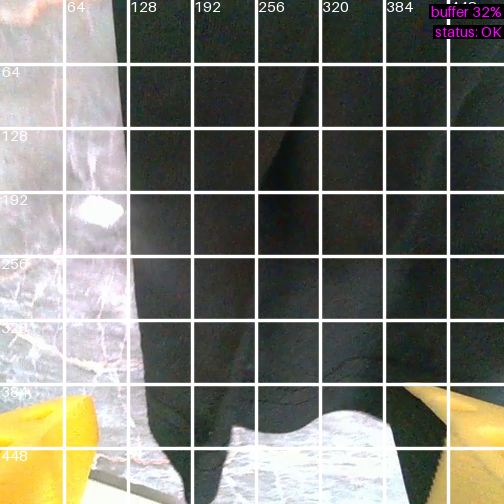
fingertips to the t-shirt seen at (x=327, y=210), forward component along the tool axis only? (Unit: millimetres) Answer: Approximately 45 mm
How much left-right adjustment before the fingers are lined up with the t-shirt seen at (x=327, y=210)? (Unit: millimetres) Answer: Right: 24 mm
